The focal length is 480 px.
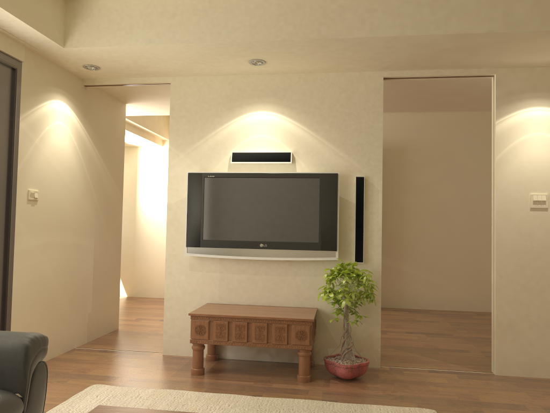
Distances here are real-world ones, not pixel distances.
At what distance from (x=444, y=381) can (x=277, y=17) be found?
312cm

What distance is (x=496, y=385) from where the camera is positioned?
12.2 feet

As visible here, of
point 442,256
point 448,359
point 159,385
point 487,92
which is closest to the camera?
point 159,385

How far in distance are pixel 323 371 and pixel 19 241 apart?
268 centimetres

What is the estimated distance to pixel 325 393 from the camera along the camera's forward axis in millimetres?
3473

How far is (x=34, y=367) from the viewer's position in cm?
234

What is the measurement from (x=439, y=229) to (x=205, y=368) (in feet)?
14.9

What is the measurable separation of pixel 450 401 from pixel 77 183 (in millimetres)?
3729

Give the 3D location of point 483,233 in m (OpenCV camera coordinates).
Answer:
(3.12, 0.40, 7.13)

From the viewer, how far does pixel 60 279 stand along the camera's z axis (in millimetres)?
4328

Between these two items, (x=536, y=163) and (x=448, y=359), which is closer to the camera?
(x=536, y=163)

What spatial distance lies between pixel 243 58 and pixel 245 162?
903 millimetres

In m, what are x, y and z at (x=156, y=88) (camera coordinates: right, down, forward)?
(-1.23, -1.21, 4.90)

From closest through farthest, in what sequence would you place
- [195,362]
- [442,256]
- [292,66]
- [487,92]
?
[195,362]
[292,66]
[487,92]
[442,256]

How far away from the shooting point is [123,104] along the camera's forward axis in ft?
18.1

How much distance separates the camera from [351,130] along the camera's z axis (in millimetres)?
4248

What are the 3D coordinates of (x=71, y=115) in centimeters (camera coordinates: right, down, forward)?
(-191, -85, 447)

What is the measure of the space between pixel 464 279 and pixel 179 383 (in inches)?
197

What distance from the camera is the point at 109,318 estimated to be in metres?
5.25

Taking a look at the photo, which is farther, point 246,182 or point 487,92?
point 487,92

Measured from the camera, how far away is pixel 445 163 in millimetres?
7252

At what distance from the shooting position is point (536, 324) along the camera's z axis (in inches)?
156
